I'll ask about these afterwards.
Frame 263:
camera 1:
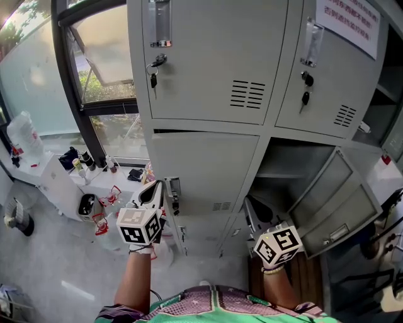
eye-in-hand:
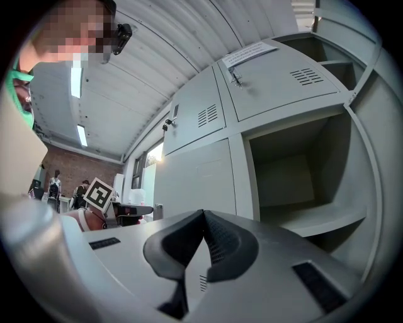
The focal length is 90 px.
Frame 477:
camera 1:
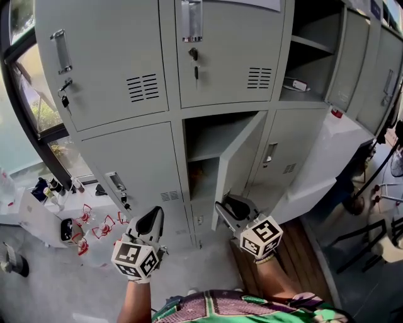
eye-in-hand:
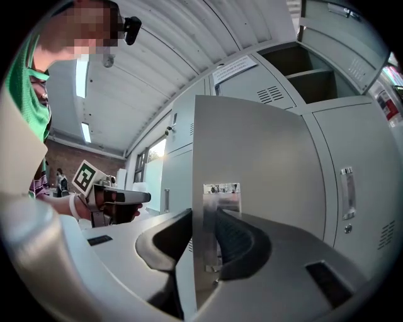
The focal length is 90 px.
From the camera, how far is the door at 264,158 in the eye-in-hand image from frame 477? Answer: About 11.2 cm.
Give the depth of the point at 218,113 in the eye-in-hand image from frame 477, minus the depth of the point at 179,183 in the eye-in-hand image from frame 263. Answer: -13.9 cm.
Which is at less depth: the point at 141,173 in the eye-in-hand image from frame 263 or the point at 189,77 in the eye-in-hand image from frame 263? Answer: The point at 189,77 in the eye-in-hand image from frame 263.
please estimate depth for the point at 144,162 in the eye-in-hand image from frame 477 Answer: About 288.9 cm.
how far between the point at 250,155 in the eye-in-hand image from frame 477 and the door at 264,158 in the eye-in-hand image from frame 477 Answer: About 2.1 cm.
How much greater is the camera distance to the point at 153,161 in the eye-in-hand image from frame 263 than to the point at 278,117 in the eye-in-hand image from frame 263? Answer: About 218.0 cm.
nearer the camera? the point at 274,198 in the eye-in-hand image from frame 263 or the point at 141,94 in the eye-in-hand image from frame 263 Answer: The point at 274,198 in the eye-in-hand image from frame 263.
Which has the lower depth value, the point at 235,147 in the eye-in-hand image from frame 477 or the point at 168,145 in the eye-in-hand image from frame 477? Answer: The point at 235,147 in the eye-in-hand image from frame 477.
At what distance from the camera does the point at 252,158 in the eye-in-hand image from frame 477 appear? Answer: About 11.2 cm.
